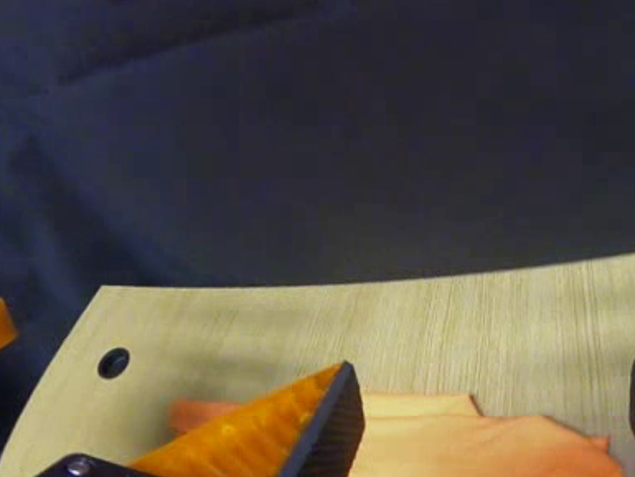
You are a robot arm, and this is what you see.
> Roughly how far is the spot at pixel <305, 283> from the spot at pixel <155, 464> in the actual scene?
48.3cm
> Estimate the distance between the camera and the spot at pixel <155, 464>.
10.6cm
> Please estimate how far the spot at pixel <625, 98> lies from the spot at pixel <116, 263>.
66.1cm
